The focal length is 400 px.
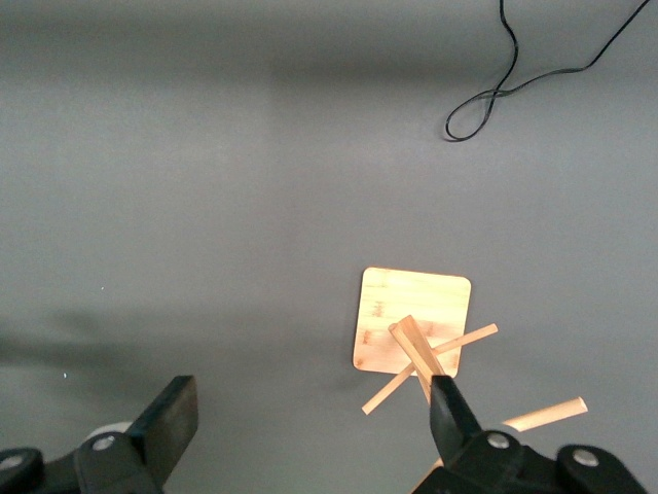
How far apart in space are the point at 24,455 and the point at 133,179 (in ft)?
1.819

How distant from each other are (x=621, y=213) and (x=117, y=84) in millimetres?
759

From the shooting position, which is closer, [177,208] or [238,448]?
[177,208]

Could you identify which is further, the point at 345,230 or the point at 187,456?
the point at 187,456

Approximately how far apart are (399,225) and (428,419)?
0.312 m

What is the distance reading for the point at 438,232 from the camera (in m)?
0.589

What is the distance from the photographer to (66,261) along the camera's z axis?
609 mm

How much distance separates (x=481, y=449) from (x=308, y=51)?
0.568 metres

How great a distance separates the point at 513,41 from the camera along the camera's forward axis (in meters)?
0.550

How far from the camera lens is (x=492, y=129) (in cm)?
56.7

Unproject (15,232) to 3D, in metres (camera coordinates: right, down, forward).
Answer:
(-0.485, -0.025, 0.605)

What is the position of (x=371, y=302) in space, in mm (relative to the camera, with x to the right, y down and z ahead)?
(59, 80, 595)

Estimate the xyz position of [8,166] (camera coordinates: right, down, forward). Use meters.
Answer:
(-0.485, -0.123, 0.591)

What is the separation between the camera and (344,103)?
1.862ft

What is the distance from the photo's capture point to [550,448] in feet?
2.071

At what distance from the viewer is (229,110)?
22.54 inches

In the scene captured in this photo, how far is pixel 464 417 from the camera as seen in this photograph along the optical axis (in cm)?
11.7

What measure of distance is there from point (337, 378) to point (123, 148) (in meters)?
0.474

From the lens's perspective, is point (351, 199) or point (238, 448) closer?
point (351, 199)

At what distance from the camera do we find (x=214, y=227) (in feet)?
1.955

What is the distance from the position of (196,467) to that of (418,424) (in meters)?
0.371
